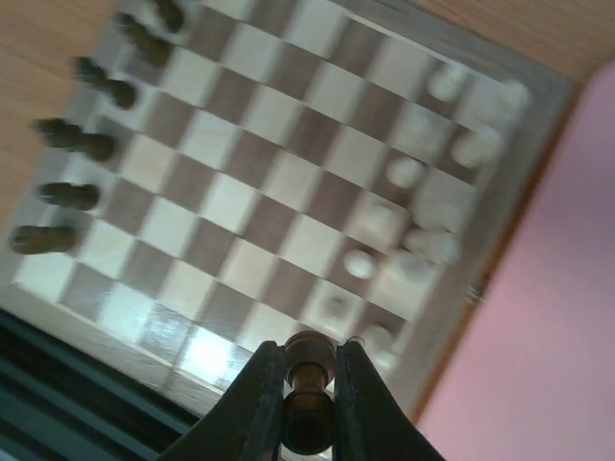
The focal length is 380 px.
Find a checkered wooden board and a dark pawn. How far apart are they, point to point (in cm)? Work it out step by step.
Checkered wooden board: at (259, 143), depth ≈ 23.6 cm
Dark pawn: at (92, 74), depth ≈ 19.8 cm
Offset across the image ≈ 8.9 cm
Depth offset = 23.6 - 19.8 = 3.8 cm
Total distance = √(offset across the image² + depth offset²) = √(8.9² + 3.8²) = 9.7 cm
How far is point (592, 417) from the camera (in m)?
0.246
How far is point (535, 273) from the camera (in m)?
0.249
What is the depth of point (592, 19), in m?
0.249
